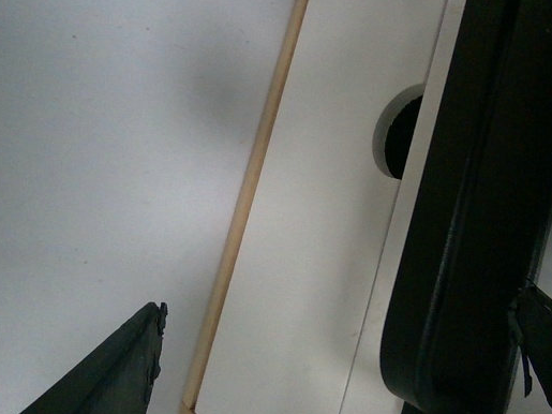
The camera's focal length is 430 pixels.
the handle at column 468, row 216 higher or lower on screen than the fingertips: Higher
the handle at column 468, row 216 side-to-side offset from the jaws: Right: 3.8 cm
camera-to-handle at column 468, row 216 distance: 10.6 cm
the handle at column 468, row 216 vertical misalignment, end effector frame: Up: 1.5 cm
